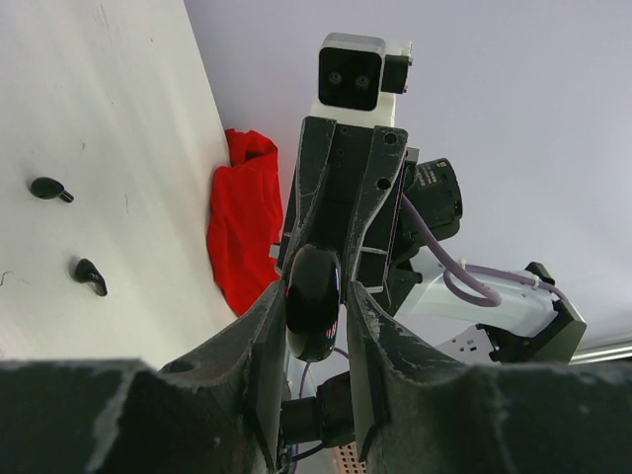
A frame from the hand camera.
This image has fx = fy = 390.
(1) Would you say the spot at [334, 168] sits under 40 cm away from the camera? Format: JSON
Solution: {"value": true}
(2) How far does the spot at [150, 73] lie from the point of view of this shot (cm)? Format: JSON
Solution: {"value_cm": 41.9}
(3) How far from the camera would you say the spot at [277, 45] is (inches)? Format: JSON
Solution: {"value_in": 26.1}
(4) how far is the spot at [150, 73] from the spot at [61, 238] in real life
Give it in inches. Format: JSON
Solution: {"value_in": 9.9}
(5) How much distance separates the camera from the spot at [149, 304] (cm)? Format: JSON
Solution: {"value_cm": 32.7}
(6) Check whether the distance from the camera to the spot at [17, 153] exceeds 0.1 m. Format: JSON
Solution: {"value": true}
